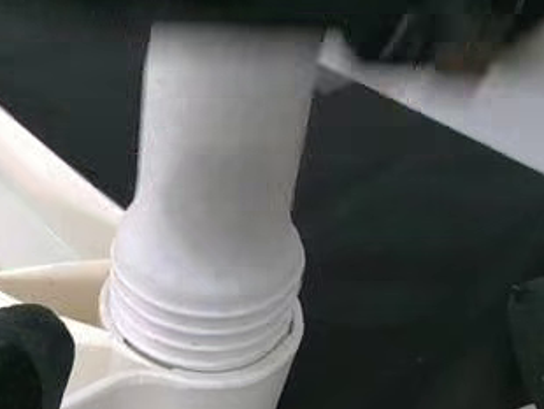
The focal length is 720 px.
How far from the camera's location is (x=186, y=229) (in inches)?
7.12

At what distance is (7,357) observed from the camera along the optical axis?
80 mm

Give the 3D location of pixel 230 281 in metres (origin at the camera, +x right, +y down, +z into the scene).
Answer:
(-0.011, 0.021, 0.188)

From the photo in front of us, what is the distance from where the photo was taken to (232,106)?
0.16 meters

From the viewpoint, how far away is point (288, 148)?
0.570 ft

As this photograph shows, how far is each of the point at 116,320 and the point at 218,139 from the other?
61 millimetres

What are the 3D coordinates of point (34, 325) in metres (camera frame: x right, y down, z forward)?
(-0.031, 0.016, 0.090)

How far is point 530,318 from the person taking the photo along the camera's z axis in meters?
0.10

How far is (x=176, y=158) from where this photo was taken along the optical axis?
6.73 inches

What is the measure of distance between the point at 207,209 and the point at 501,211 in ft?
0.74

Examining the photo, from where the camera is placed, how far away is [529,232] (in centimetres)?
35.6

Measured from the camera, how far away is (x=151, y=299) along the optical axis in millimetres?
184

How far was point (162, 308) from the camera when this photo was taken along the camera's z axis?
0.18 m

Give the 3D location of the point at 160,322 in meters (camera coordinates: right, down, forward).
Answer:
(-0.029, 0.031, 0.186)
